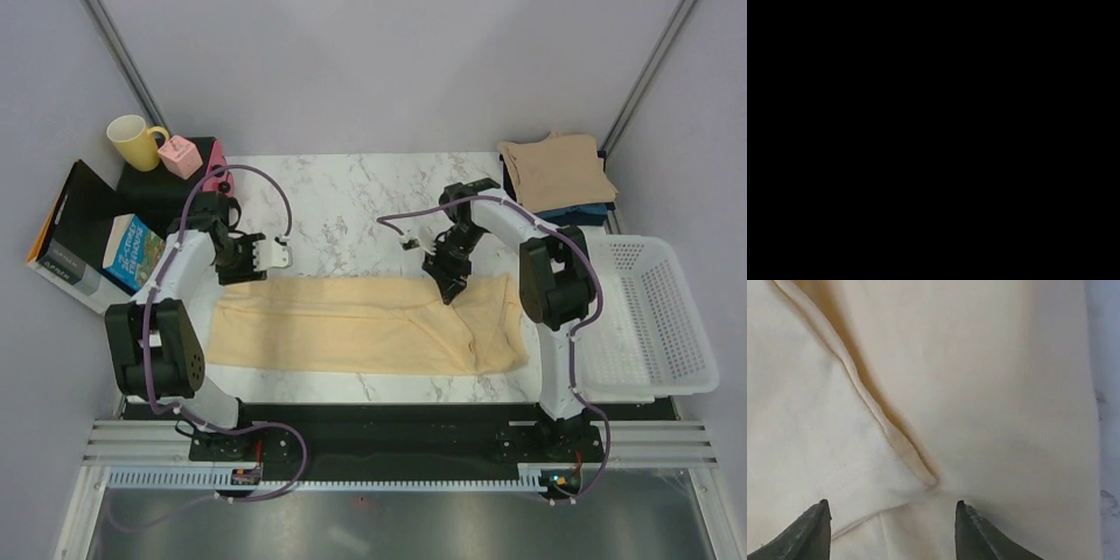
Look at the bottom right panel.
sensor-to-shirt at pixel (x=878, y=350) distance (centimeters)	16
